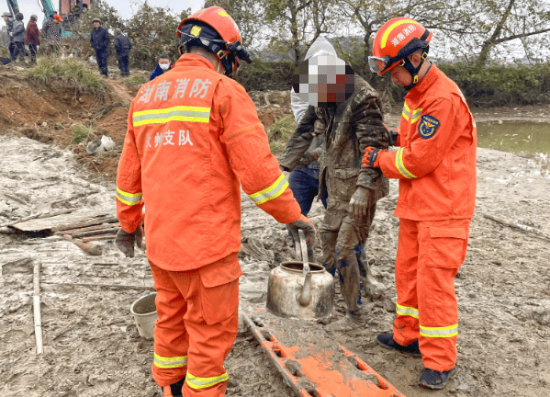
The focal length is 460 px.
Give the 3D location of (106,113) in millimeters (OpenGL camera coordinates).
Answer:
(-4172, 2099, -11470)

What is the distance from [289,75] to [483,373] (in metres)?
15.7

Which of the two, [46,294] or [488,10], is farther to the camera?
[488,10]

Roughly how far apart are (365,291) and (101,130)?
8083mm

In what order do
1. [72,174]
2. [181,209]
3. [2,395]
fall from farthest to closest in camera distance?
[72,174] > [2,395] > [181,209]

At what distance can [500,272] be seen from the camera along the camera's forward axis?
4488mm

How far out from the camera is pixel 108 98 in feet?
40.2

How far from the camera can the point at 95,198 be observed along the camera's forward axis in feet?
22.9

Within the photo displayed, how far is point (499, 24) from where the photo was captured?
663 inches

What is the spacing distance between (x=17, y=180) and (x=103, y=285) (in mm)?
3986

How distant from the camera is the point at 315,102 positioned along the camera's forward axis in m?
3.26

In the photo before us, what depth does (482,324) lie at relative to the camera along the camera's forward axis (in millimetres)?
3483

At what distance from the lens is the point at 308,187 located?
13.7 feet

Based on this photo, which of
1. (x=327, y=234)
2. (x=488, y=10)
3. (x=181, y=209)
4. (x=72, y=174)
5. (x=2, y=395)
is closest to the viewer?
(x=181, y=209)

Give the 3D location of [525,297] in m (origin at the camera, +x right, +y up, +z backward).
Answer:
(2.21, -0.87, -3.94)

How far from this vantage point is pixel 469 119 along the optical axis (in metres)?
2.60

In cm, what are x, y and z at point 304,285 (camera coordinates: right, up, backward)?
(15, -45, -238)

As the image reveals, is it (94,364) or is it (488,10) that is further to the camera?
(488,10)

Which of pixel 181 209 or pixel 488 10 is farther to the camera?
pixel 488 10

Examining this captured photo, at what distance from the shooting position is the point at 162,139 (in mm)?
2017

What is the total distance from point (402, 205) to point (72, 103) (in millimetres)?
11047

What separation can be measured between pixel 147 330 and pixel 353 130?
6.51ft

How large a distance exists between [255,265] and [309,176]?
3.65 feet
